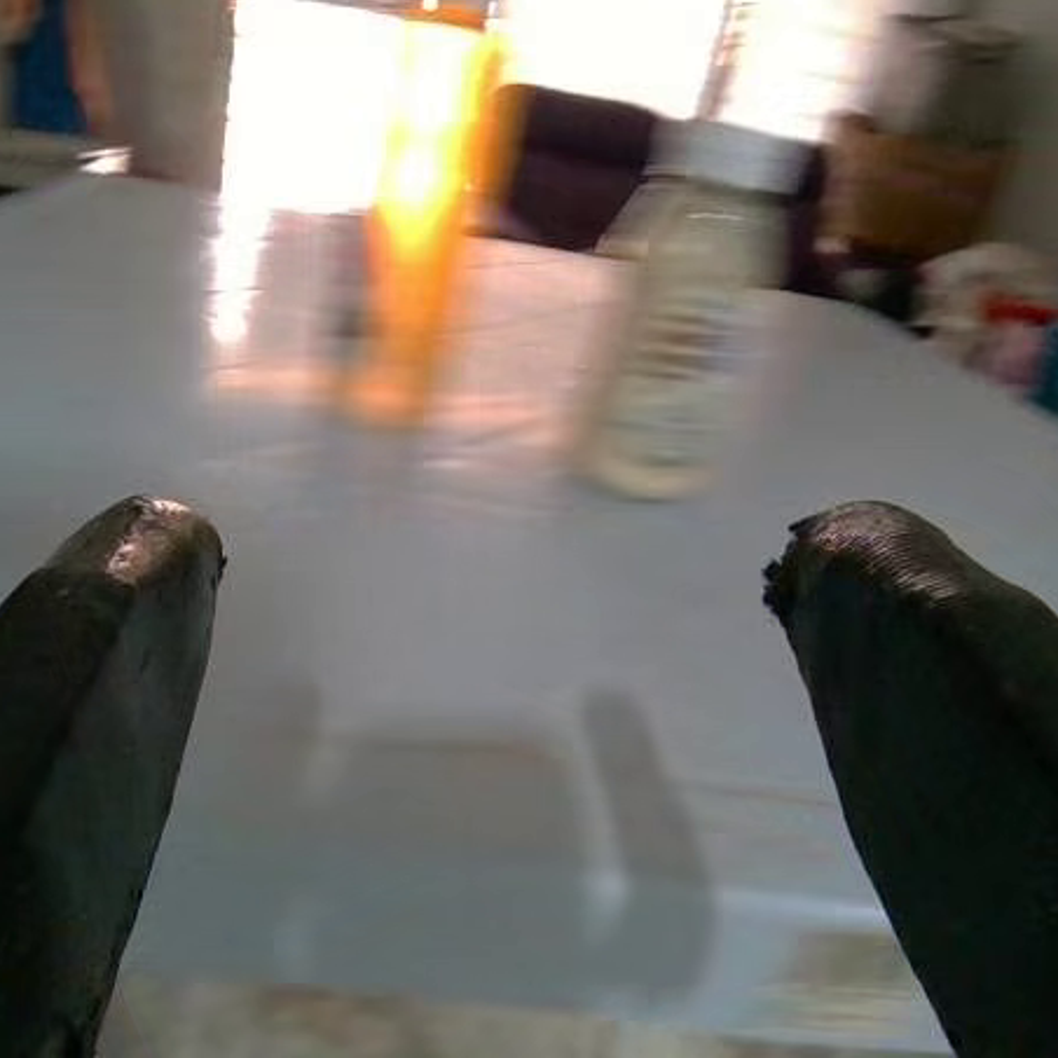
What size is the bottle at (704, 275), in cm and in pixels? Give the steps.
True size ≈ 12.9 cm
Endpoints: (629, 494), (754, 131)
Size in pixels = √((754 − 629)² + (494 − 131)²) = 384 px
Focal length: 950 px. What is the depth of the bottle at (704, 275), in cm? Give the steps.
Distance = focal length × true size / size in pixels = 950 × 12.9 / 384 = 31.9 cm
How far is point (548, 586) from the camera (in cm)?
27.7
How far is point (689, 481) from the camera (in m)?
0.34
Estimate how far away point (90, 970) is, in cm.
6.8
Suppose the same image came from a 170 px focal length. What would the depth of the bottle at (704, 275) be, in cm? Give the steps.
Distance = focal length × true size / size in pixels = 170 × 12.9 / 384 = 5.7 cm
